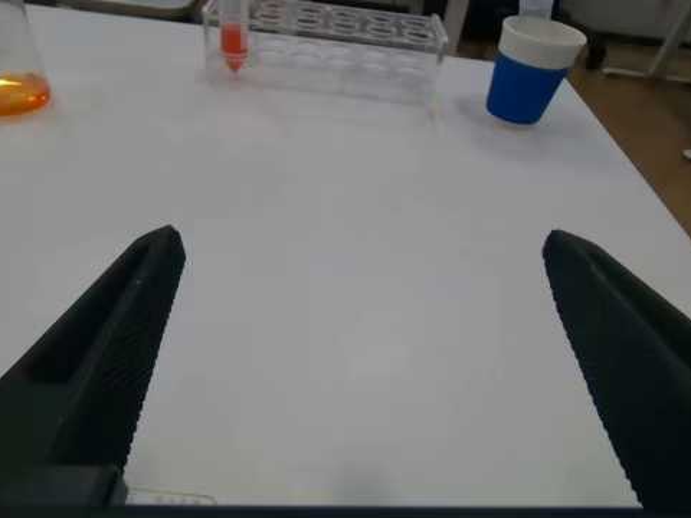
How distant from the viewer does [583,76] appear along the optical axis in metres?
2.69

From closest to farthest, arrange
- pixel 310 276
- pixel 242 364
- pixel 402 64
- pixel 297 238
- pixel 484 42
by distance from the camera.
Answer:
1. pixel 242 364
2. pixel 310 276
3. pixel 297 238
4. pixel 402 64
5. pixel 484 42

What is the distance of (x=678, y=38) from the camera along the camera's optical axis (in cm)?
261.9

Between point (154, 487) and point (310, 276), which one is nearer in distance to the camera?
point (154, 487)

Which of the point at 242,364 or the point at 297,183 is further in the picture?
the point at 297,183

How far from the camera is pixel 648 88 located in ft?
8.78

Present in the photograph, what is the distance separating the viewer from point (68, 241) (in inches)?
12.04

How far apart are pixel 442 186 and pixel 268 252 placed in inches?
6.72

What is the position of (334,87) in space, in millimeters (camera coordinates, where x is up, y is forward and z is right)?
(189, 514, -12)

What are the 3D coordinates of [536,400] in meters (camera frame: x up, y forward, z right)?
(-0.079, 0.263, 0.106)

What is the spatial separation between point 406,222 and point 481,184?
96 millimetres

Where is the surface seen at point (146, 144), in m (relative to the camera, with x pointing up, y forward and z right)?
(0.099, 0.400, -0.173)

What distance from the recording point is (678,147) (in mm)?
2184

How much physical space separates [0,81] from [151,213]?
19.5cm

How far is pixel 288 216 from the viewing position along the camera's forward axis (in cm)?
35.3

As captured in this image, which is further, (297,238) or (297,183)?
(297,183)

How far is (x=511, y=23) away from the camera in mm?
466

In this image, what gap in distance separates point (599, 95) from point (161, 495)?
289.0 cm

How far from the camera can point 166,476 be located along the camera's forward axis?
209 mm

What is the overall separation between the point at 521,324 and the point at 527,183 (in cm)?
17.2

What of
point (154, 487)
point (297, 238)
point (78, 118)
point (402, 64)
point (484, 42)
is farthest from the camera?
point (484, 42)

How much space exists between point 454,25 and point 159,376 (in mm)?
1775

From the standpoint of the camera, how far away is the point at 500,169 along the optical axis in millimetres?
437
